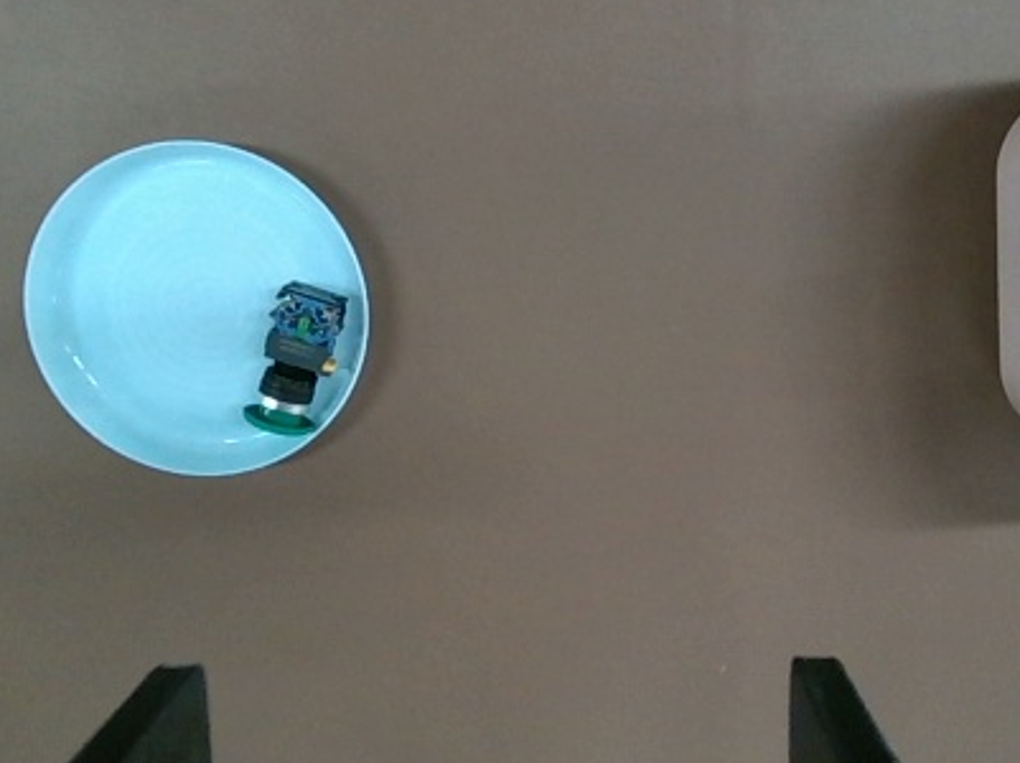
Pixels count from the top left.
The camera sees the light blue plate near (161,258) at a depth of 54 centimetres.
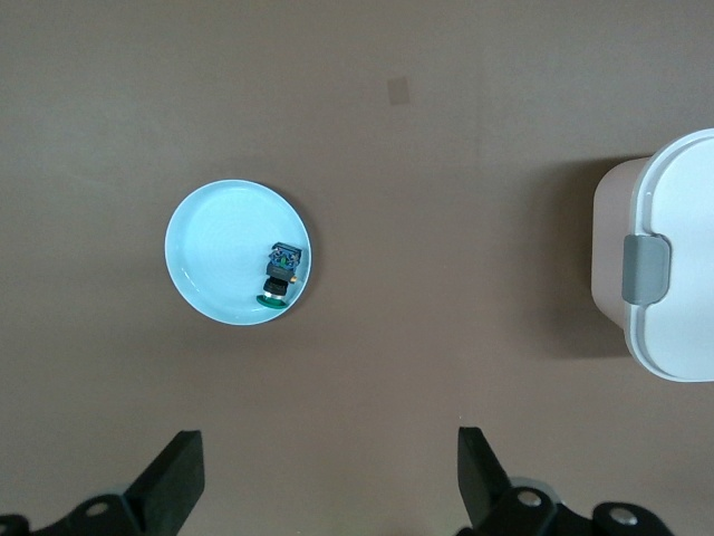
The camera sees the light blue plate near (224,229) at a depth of 55 centimetres.
